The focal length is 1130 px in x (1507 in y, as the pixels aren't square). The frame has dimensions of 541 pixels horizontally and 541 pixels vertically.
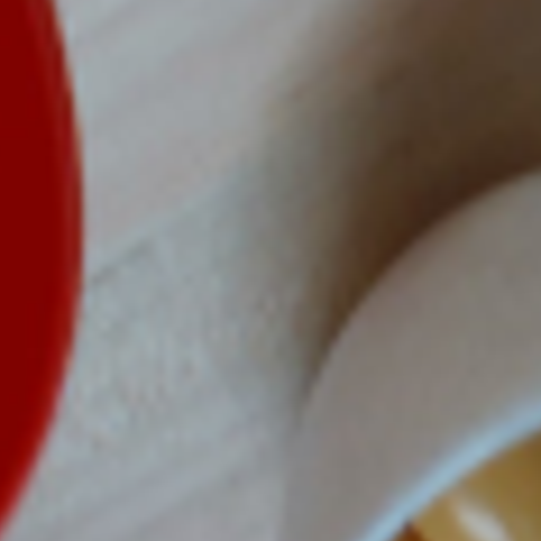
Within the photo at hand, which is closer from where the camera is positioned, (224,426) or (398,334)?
(398,334)

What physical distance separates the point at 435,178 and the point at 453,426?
0.05 m

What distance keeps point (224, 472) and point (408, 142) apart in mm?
66

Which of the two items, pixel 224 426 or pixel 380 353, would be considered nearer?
pixel 380 353

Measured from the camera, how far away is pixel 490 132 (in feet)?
0.61

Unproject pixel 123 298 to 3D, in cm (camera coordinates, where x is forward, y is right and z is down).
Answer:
(19.7, -2.5, 0.4)

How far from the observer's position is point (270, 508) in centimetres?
22.8

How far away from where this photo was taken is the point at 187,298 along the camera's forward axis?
0.20m

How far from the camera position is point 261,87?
178 mm

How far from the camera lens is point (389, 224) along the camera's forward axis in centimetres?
19.4

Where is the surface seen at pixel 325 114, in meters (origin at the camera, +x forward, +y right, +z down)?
(0.182, 0.009, -0.019)

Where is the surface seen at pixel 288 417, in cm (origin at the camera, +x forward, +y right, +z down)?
(21.5, 0.3, 2.1)

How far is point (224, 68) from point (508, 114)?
47 millimetres

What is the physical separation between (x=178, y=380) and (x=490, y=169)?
0.06 meters

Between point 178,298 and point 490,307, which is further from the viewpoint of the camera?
point 178,298

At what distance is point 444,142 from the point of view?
0.19 metres

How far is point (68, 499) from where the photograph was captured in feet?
0.72

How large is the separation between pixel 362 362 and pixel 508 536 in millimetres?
32

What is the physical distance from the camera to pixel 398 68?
0.18m

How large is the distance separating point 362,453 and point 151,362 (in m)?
0.06

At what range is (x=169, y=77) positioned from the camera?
0.17 m
